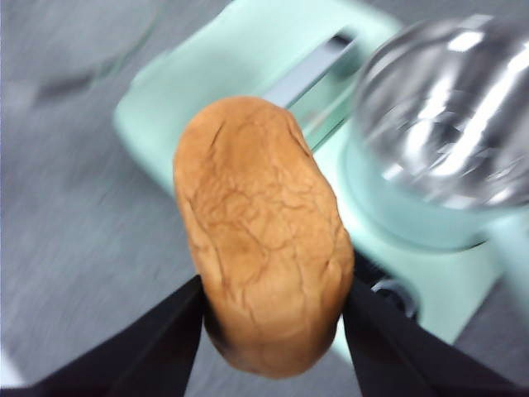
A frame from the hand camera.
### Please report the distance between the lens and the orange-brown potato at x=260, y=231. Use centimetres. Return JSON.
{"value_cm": 10.5}

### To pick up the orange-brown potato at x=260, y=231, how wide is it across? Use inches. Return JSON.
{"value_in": 1.8}

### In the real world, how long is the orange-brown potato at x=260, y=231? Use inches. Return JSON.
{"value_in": 3.4}

